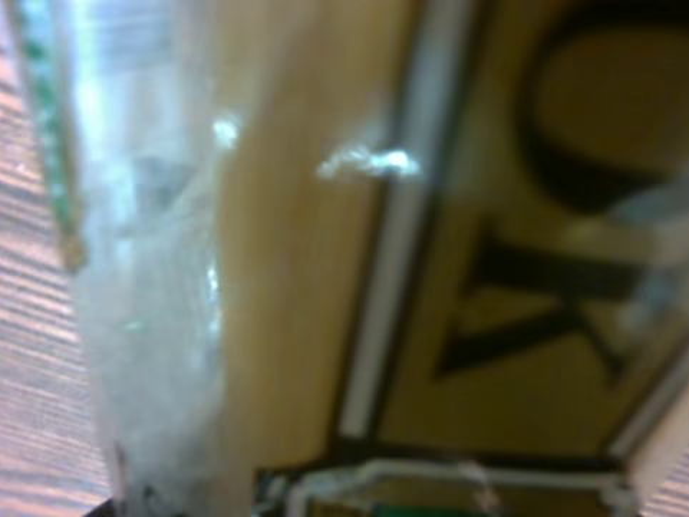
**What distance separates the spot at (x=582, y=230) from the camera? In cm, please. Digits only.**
8

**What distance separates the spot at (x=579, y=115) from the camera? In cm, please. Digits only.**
7

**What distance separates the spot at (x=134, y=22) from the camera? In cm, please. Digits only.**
7

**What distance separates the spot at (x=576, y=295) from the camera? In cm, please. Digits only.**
8

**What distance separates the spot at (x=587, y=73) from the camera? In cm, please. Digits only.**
6

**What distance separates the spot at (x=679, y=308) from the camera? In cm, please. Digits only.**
9

